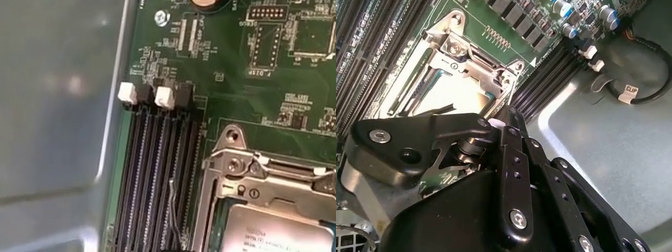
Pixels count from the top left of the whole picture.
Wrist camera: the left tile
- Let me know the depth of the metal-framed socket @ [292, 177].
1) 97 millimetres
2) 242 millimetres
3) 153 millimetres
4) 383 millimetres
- 3
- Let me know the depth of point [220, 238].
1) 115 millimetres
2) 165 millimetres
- 2
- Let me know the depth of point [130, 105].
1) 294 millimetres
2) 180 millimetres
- 2
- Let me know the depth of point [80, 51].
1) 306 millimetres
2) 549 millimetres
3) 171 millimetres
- 3
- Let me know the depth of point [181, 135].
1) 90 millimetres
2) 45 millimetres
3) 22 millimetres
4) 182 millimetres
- 4
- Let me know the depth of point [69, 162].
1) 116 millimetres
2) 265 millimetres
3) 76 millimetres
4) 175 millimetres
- 4
